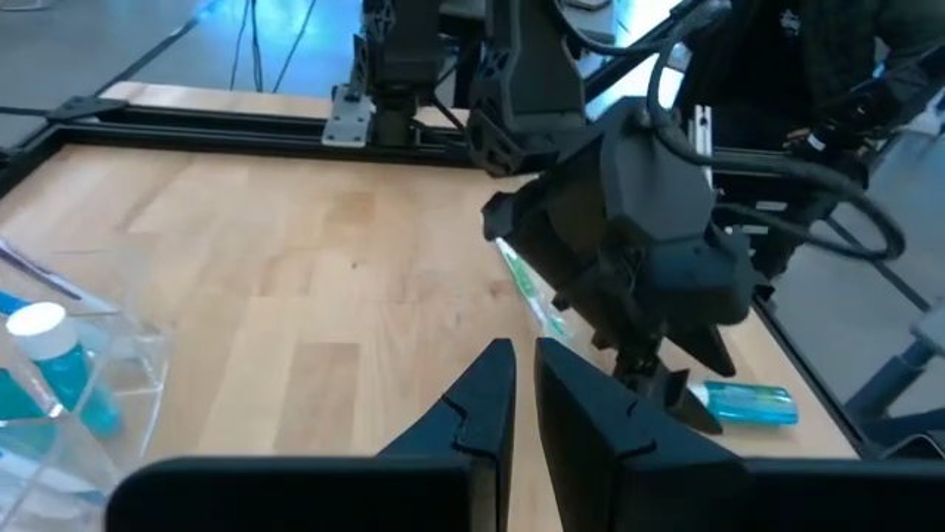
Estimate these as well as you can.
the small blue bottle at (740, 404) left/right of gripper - Right.
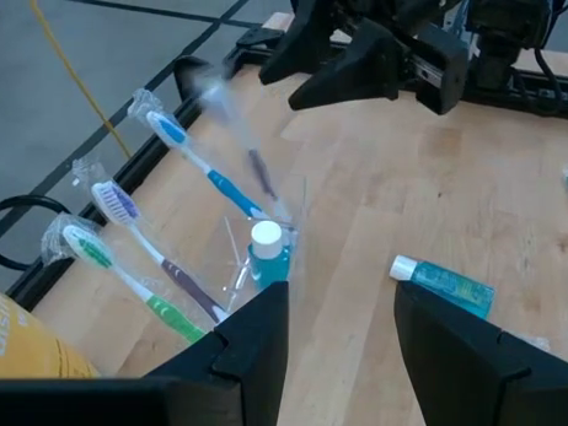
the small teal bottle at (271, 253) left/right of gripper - Left.
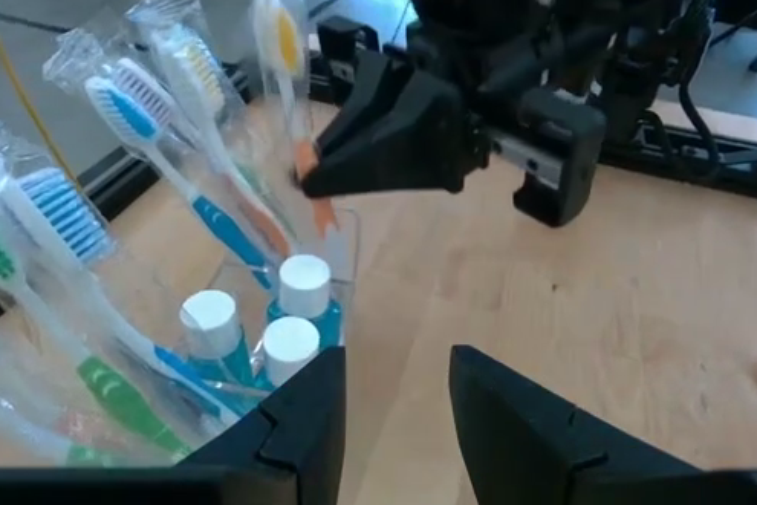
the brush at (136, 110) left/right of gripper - Left.
